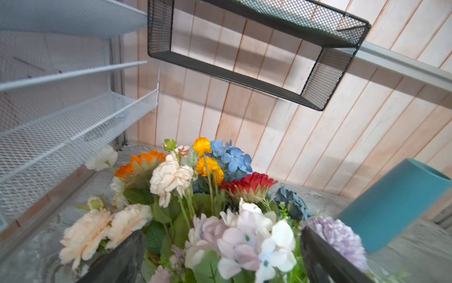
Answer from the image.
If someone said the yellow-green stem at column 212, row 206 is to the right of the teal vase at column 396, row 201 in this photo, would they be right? no
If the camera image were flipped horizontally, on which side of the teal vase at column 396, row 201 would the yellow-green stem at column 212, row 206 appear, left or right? right
